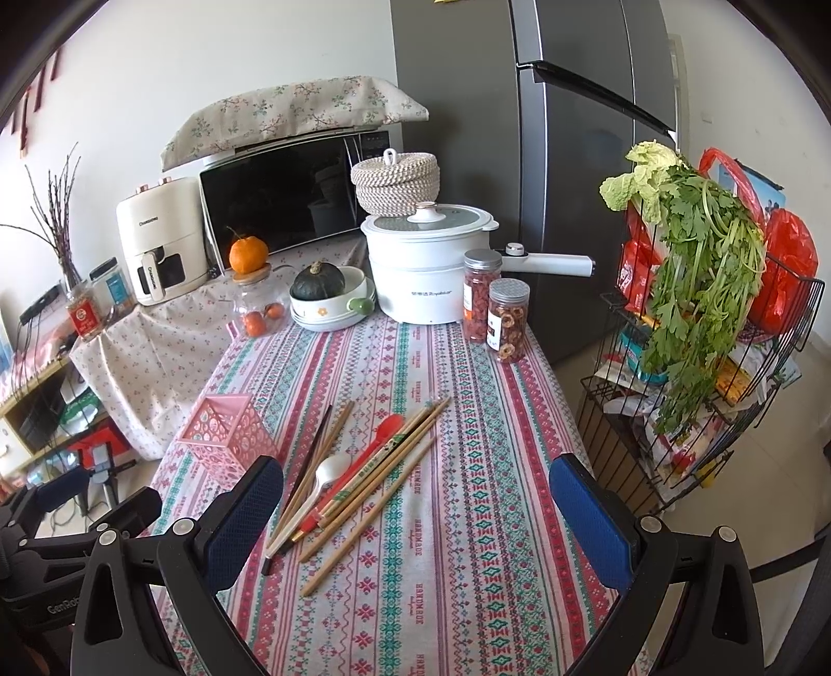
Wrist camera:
The jar near 509,294 measures 0.056 metres across.
Between the jar near 509,294 and the white spoon, the one that comes first in depth is the white spoon.
From the camera's viewpoint, the closer of the fridge and the pink perforated basket is the pink perforated basket.
At full length, the jar near 509,294 measures close to 0.126 metres.
